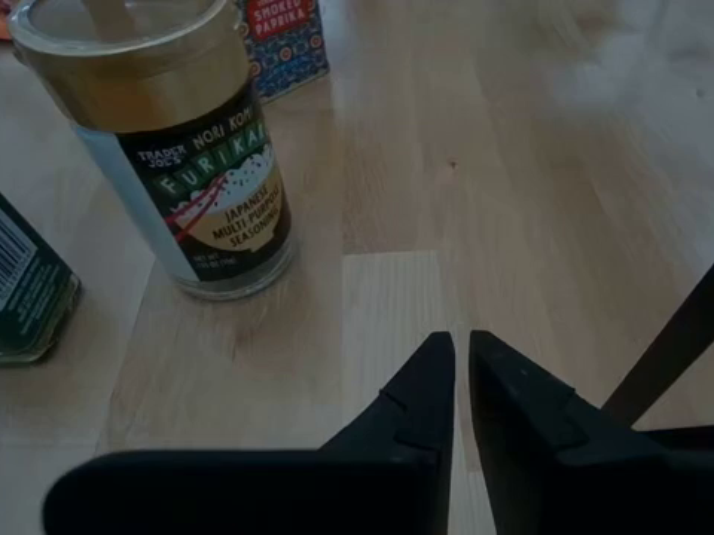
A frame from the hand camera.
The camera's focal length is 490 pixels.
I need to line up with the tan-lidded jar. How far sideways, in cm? 8.5 cm left.
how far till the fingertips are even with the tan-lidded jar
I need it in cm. 4.5 cm.
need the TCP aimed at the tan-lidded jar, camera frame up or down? Up.
